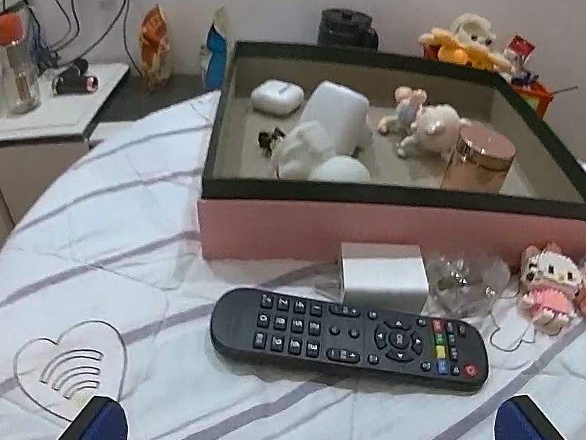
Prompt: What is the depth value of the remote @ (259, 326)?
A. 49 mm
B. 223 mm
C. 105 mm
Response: B

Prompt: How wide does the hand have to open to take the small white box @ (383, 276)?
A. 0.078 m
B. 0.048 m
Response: B

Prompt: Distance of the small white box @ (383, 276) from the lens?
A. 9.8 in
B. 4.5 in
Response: A

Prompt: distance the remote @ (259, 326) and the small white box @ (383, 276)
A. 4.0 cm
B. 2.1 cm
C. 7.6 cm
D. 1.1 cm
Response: C

